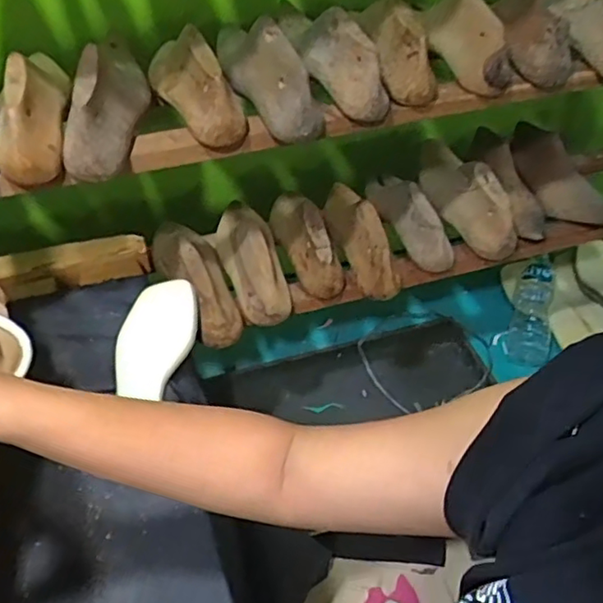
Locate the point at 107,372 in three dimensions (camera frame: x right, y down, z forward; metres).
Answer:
(-0.211, 0.077, 0.679)

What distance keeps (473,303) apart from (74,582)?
781 mm

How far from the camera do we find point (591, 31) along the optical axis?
26.66 inches

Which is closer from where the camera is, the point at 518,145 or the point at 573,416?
the point at 573,416

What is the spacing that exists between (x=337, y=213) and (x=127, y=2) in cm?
39.8

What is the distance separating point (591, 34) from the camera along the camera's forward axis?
0.675 metres

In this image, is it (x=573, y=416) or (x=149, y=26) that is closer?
(x=573, y=416)

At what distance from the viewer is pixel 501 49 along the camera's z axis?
24.95 inches

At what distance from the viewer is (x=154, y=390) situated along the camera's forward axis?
2.161ft

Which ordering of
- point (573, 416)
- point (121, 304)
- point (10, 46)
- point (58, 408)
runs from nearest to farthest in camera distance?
point (573, 416) → point (58, 408) → point (121, 304) → point (10, 46)

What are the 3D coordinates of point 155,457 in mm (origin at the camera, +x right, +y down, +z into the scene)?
(-88, 94, 379)

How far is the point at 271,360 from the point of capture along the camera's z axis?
1028mm

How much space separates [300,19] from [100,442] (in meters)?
0.573

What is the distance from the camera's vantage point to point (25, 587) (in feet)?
1.687

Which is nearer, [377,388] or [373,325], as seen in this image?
[377,388]

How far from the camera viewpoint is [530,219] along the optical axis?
0.821 meters

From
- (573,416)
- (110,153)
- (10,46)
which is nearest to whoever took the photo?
(573,416)

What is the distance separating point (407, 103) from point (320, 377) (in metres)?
0.472

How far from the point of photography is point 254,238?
763 mm

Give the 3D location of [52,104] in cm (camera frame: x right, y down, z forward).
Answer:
(-24.0, -19.0, 60.2)

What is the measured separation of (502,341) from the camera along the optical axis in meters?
1.018

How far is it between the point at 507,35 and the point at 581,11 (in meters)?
0.119

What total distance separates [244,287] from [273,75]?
26.1cm
